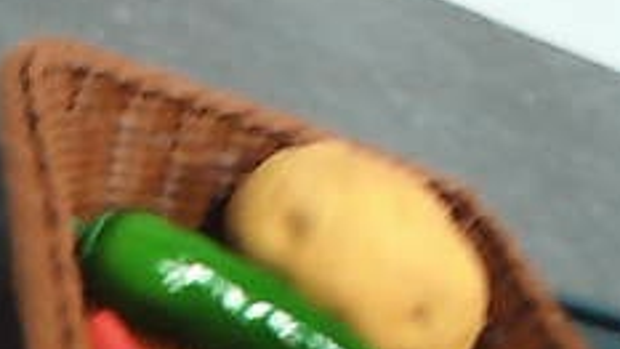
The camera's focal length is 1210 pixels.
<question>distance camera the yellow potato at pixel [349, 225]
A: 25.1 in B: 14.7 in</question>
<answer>B</answer>
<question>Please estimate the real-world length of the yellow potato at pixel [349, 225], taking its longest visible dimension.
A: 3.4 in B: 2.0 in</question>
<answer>A</answer>
